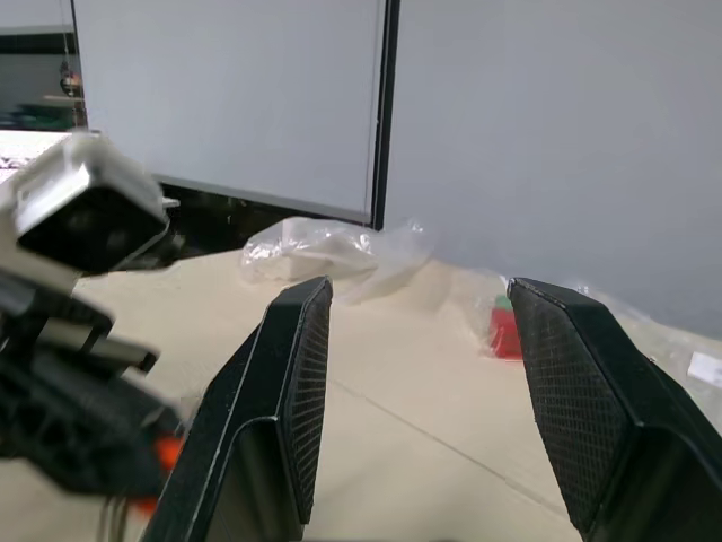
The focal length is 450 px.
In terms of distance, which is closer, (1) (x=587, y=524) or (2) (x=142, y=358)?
(1) (x=587, y=524)

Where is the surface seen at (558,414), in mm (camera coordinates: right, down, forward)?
(34, 25, 74)

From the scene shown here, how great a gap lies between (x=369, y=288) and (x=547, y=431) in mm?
503

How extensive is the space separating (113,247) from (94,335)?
0.108ft

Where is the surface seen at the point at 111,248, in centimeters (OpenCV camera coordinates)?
(-8.8, -0.8, 15.9)

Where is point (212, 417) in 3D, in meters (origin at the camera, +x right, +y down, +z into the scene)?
(-0.020, 0.020, 0.061)

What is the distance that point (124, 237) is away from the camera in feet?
0.523

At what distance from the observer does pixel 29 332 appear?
140 mm

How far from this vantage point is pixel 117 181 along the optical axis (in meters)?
0.148

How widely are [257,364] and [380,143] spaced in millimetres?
1004

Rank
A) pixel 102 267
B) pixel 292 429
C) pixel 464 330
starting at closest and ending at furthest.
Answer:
pixel 292 429, pixel 102 267, pixel 464 330

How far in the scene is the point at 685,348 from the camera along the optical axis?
0.437 meters

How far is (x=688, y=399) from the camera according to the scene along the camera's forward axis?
0.195ft

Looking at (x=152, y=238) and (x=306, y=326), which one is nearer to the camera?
(x=306, y=326)

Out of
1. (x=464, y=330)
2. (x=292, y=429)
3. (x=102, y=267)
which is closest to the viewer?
(x=292, y=429)

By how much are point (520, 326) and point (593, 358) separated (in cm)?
3.1

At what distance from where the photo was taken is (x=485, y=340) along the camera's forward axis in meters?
0.476

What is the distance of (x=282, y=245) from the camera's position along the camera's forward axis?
62.8 cm

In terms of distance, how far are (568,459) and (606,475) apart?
1.0 cm

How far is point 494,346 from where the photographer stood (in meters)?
0.464

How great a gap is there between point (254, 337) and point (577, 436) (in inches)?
2.10

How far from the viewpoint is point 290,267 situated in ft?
2.018

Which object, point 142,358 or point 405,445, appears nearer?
point 142,358
